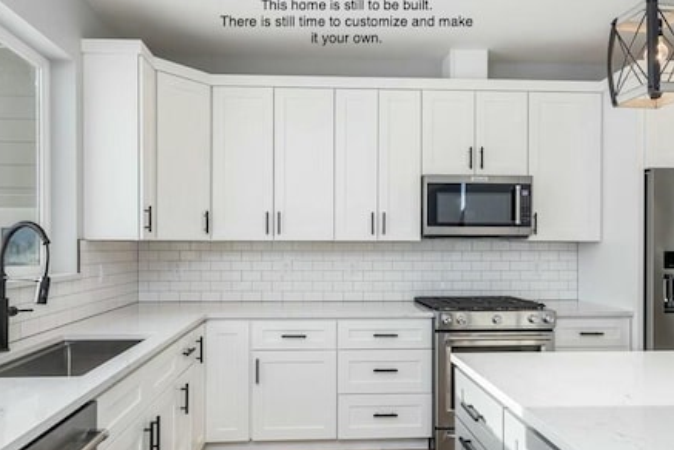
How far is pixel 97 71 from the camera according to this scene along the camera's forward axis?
9.75ft

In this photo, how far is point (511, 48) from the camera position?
3705 mm

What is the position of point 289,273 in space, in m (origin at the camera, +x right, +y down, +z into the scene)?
(-0.36, 0.37, 3.82)

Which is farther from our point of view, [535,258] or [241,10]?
[535,258]

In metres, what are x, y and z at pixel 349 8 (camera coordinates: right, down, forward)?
(0.07, -1.26, 3.06)

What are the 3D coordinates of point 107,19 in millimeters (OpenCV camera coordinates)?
(-1430, -1276, 3263)

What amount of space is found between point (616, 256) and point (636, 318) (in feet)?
1.44

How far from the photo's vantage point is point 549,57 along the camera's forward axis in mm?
3895

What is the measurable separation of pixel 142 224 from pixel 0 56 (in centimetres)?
105

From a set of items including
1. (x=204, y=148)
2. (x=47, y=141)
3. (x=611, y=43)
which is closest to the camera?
(x=611, y=43)

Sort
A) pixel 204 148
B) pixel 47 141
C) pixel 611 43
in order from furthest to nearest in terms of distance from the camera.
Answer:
pixel 204 148
pixel 47 141
pixel 611 43

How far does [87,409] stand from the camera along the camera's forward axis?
57.6 inches

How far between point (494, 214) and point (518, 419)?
2.26 meters

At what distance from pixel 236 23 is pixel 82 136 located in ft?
3.82

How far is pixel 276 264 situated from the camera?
12.5 ft

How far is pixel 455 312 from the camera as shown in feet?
10.5

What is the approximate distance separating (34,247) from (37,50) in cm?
102

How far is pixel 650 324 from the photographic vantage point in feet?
10.3

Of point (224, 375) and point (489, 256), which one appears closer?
point (224, 375)

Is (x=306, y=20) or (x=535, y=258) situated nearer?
(x=306, y=20)

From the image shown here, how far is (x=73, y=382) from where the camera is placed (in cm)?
153

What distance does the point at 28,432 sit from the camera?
1133 mm

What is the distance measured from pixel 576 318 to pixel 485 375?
1936 millimetres
